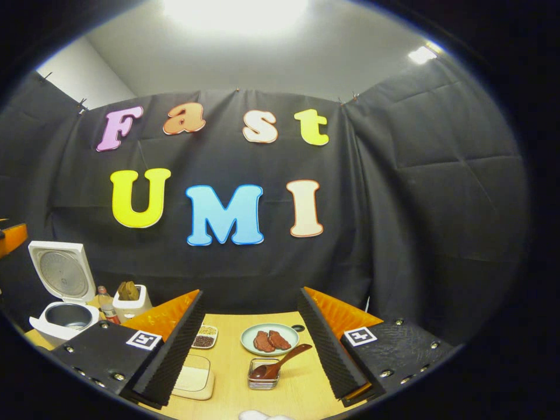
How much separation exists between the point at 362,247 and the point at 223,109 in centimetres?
109.0

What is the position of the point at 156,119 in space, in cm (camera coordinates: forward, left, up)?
(72.5, 61.4, 54.8)

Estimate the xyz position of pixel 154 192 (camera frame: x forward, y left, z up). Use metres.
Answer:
(0.701, 0.545, 0.091)

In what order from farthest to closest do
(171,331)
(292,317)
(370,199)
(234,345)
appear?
(370,199)
(292,317)
(234,345)
(171,331)

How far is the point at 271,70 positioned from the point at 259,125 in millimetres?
1298

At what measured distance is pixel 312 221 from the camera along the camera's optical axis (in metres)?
0.904

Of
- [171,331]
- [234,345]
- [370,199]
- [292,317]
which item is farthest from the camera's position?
[370,199]

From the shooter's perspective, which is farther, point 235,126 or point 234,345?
point 235,126

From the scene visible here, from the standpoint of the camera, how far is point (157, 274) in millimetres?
682

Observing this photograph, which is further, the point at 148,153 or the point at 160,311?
the point at 148,153

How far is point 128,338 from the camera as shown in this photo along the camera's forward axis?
0.140 ft

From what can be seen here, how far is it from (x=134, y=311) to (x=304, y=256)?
75.8cm

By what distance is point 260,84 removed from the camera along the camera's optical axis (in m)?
1.633

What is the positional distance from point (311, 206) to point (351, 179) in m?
0.306

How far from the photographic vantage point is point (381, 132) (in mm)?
834

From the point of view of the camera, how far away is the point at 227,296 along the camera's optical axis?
0.770 m

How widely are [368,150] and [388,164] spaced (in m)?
0.206

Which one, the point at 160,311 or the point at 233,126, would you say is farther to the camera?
the point at 233,126

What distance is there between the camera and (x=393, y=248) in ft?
2.407

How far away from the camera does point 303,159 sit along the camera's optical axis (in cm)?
95.1

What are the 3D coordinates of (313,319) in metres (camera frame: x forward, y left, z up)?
(0.104, -0.025, -0.080)

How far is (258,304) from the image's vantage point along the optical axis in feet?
2.635

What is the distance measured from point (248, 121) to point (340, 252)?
2.955 ft
